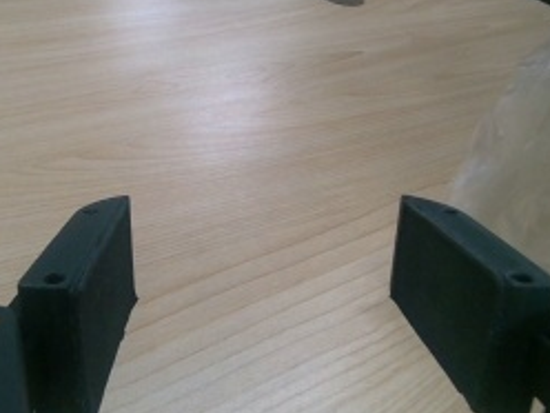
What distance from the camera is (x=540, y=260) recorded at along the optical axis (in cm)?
19.1

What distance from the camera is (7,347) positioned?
0.186ft

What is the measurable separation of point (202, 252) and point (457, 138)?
209 millimetres

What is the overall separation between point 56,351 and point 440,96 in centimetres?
37.1

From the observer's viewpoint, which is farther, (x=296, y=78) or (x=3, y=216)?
(x=296, y=78)

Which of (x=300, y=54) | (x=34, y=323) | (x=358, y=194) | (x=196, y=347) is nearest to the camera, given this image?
(x=34, y=323)

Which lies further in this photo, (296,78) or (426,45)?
(426,45)

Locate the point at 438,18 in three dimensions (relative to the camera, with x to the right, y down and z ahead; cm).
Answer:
(16.0, -18.6, 49.8)

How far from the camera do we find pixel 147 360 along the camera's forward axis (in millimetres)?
189

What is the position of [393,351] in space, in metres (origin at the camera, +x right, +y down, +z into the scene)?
(0.051, 0.063, 0.216)

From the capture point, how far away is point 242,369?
0.641 feet

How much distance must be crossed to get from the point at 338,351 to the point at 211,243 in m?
0.077

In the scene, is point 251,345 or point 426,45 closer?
point 251,345

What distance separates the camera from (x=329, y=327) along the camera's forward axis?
21.8cm

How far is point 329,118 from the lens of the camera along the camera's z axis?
1.095 ft

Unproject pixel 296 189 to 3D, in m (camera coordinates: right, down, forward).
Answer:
(0.011, -0.009, 0.277)

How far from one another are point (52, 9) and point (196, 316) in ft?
0.986

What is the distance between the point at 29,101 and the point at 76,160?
65 millimetres

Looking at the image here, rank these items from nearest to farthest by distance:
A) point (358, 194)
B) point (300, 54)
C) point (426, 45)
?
point (358, 194)
point (300, 54)
point (426, 45)

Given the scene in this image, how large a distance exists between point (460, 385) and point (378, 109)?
29.1cm

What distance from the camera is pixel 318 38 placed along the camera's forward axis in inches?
16.46

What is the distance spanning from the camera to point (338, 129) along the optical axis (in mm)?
327

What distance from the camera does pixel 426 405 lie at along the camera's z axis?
20.3cm
